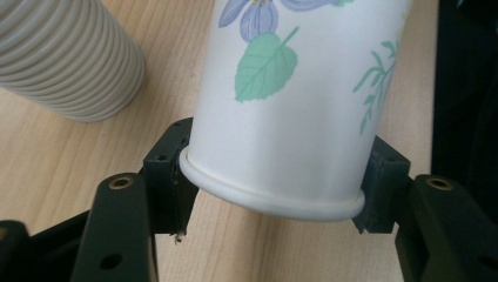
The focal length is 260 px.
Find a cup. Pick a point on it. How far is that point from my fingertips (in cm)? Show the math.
Where the fingertips would meet: pixel (271, 145), depth ≈ 11.2 cm
Cup: pixel (294, 106), depth ≈ 6.3 cm
Ahead = object depth - fingertip depth = 6.3 - 11.2 = -4.9 cm
Right of the fingertips ≈ 0.1 cm
Down from the fingertips ≈ -1.1 cm
Distance = √(ahead² + right² + down²) = √((-4.9)² + 0.1² + (-1.1)²) = 5.0 cm
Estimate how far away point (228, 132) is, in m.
0.07
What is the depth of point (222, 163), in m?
0.07
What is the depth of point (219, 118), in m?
0.07
